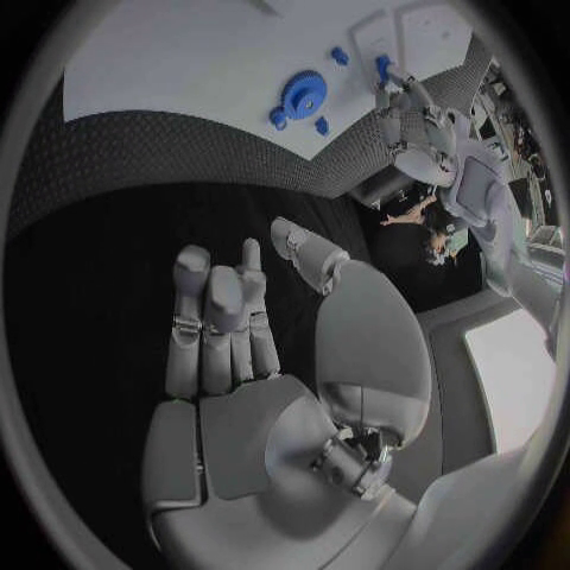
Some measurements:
Input: Estimate the camera's range to point x=366, y=170. Give it in centimetres. Write numbers in words.
Output: fifty-one centimetres
Input: Estimate the camera's range to point x=381, y=160. Give it in centimetres. Write numbers in words.
Output: forty-five centimetres
Input: Estimate the camera's range to point x=324, y=107. Give it in centimetres. Write numbers in words.
Output: eighteen centimetres
